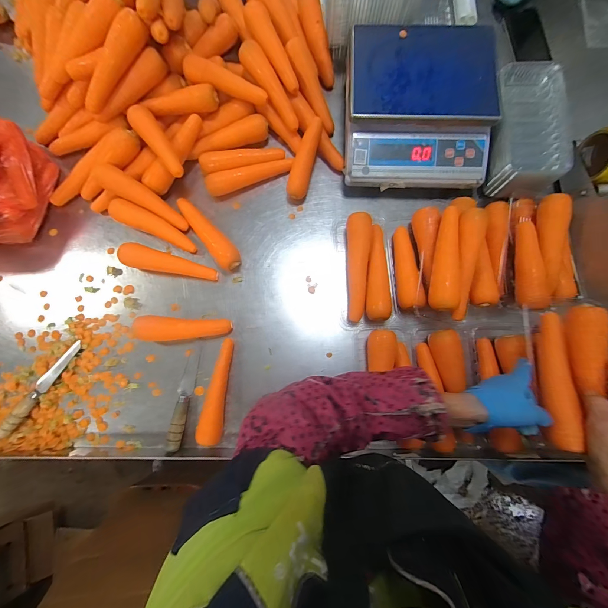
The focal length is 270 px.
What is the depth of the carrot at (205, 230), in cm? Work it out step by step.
Endpoints: (179, 198), (237, 268)
True span ≈ 18.9 cm
Apparent span = √((237 − 179)² + (268 − 198)²) = 91 px
Depth = focal length × true span ÷ apparent span = 270 × 18.9 ÷ 91 = 56.1 cm
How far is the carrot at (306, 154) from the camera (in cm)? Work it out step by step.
Endpoints: (314, 117), (293, 202)
True span ≈ 18.7 cm
Apparent span = √((314 − 293)² + (202 − 117)²) = 88 px
Depth = focal length × true span ÷ apparent span = 270 × 18.7 ÷ 88 = 57.4 cm
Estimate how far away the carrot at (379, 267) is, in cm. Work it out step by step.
Endpoints: (378, 224), (378, 322)
True span ≈ 19.2 cm
Apparent span = 322 − 224 = 98 px
Depth = focal length × true span ÷ apparent span = 270 × 19.2 ÷ 98 = 52.9 cm
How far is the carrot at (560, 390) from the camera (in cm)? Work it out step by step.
Endpoints: (545, 312), (571, 452)
True span ≈ 20.5 cm
Apparent span = √((571 − 545)² + (452 − 312)²) = 142 px
Depth = focal length × true span ÷ apparent span = 270 × 20.5 ÷ 142 = 39.0 cm
